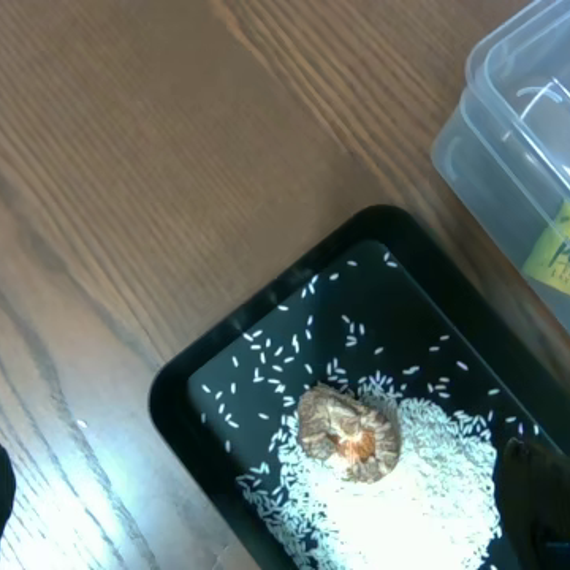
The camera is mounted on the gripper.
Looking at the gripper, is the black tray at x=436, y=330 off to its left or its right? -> I'm going with right.
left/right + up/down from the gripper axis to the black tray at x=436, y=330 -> It's 11 cm right and 10 cm down.
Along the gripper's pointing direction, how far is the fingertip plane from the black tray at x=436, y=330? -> 21 cm forward.
